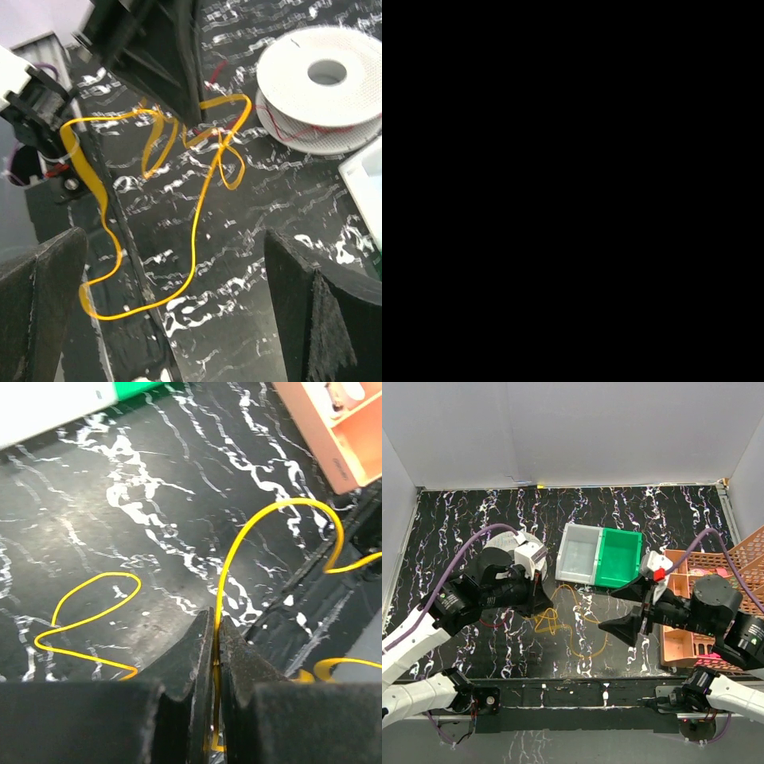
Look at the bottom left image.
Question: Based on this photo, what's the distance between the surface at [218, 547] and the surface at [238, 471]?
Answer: 0.095 m

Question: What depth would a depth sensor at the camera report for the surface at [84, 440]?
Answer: 0.353 m

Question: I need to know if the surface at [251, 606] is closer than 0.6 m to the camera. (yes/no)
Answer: Yes

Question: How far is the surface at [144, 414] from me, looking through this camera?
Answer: 0.373 m

